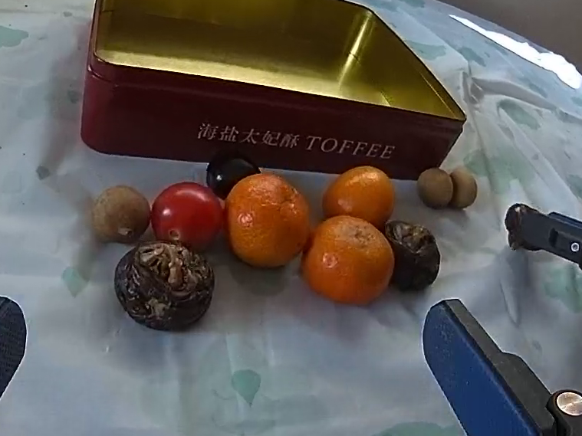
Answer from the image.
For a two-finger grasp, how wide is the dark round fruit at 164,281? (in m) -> 0.038 m
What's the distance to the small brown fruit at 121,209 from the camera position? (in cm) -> 18.9 cm
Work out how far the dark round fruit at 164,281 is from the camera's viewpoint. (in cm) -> 16.7 cm
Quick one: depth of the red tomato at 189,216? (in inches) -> 7.6 in
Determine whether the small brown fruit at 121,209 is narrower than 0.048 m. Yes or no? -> yes
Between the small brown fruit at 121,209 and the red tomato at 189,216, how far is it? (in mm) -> 28 mm
